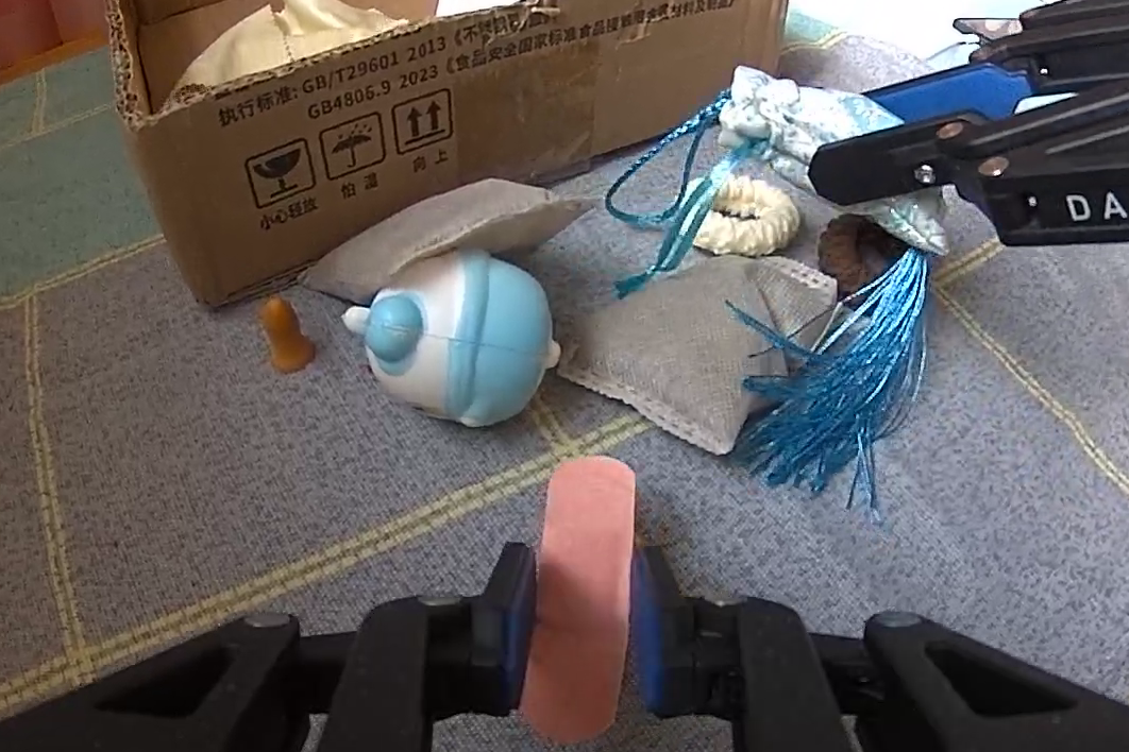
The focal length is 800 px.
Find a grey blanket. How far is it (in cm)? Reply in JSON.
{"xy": [64, 471], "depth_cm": 20.2}
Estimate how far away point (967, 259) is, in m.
0.285
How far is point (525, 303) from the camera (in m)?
0.200
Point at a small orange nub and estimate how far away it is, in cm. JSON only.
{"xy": [287, 334], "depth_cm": 22.2}
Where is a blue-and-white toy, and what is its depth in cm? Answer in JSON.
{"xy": [462, 343], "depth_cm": 19.2}
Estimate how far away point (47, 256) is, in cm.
25.8
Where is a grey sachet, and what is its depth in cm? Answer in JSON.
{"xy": [690, 343], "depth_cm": 21.8}
